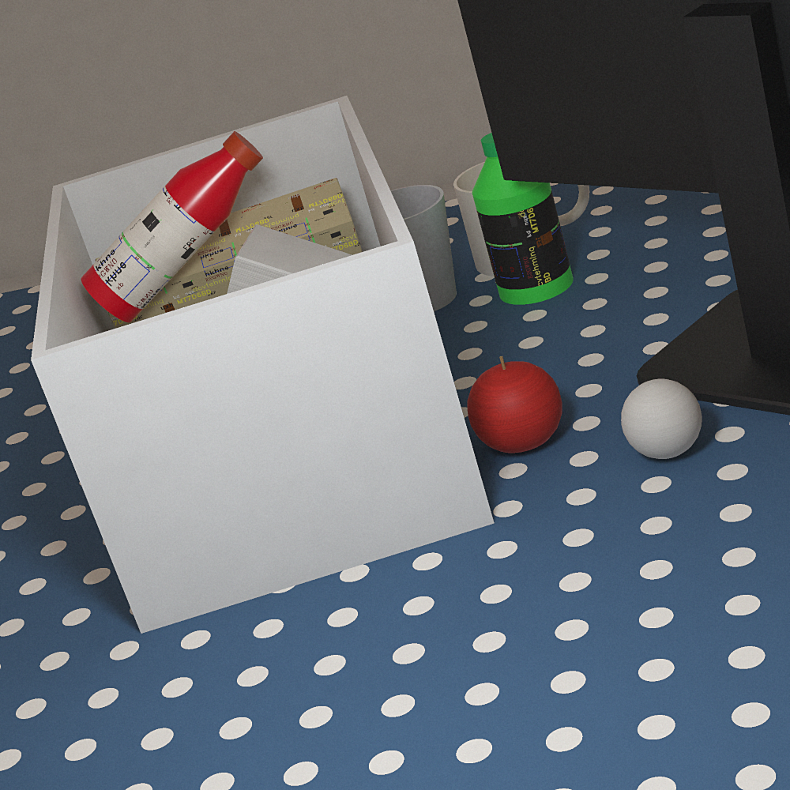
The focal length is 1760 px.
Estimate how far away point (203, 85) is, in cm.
434.2
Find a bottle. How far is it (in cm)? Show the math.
Pixel: (170, 230)
Edge pixels: (100, 305), (249, 143)
Size in the image = sqrt((249 - 100)**2 + (305 - 143)**2) = 220 px
Physical size ~ 16.9 cm
Depth = focal length * physical size / size in the image = 1760 * 16.9 / 220 = 135.2 cm
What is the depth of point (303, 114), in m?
1.478
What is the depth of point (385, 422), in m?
1.193
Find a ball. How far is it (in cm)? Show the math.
Pixel: (661, 419)
Edge pixels: (633, 390), (689, 447)
Size in the image = sqrt((689 - 633)**2 + (447 - 390)**2) = 80 px
Physical size ~ 5.6 cm
Depth = focal length * physical size / size in the image = 1760 * 5.6 / 80 = 123.2 cm
